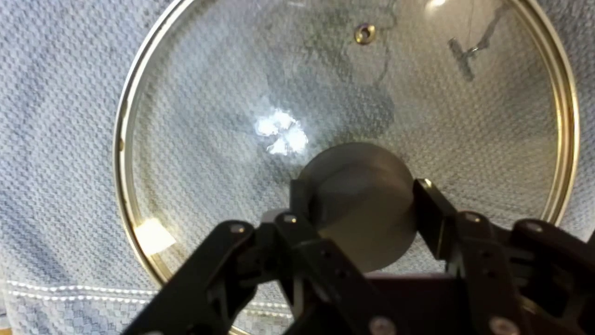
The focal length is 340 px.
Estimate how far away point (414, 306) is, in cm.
8.5
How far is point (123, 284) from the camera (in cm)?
25.9
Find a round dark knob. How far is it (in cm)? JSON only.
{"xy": [362, 232], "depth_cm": 15.4}
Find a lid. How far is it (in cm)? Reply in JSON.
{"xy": [199, 139], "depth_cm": 21.5}
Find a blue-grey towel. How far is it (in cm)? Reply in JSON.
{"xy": [55, 163], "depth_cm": 22.6}
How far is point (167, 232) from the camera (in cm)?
23.6
